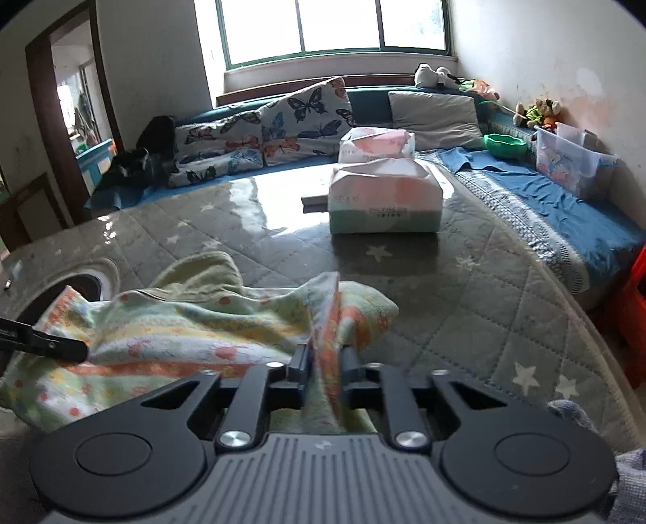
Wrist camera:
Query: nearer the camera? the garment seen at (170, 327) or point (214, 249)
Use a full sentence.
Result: Between the garment seen at (170, 327) and point (214, 249), the one that comes first in depth is the garment seen at (170, 327).
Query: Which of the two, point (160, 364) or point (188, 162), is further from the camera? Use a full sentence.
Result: Seen from the camera, of point (160, 364) and point (188, 162) the further one is point (188, 162).
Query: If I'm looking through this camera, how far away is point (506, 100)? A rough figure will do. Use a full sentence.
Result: The distance from the camera to point (506, 100) comes out to 160 cm.
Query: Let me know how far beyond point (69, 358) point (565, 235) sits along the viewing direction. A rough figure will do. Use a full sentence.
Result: The distance from the camera to point (565, 235) minus the distance to point (69, 358) comes out to 61 cm.
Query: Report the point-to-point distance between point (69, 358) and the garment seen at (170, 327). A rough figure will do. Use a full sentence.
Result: A straight line from point (69, 358) to the garment seen at (170, 327) would be 10 cm long.
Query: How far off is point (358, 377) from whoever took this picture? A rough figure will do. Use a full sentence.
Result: The estimated depth of point (358, 377) from the camera is 9 cm.
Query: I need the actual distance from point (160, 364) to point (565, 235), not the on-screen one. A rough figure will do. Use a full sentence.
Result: Between point (160, 364) and point (565, 235), the distance is 115 cm.
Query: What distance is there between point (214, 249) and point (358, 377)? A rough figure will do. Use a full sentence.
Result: From point (214, 249) to point (358, 377) it is 29 cm.
